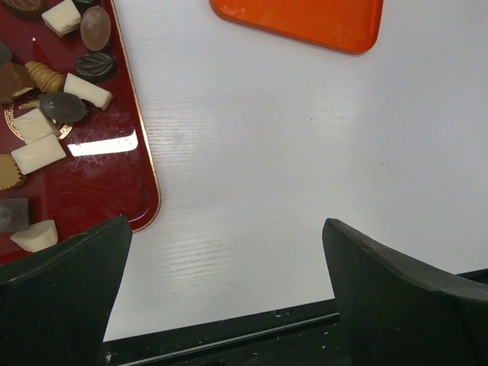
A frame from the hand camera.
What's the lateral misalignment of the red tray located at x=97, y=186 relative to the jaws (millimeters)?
left: 122 millimeters
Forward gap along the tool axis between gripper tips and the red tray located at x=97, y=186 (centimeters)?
about 10.3 centimeters
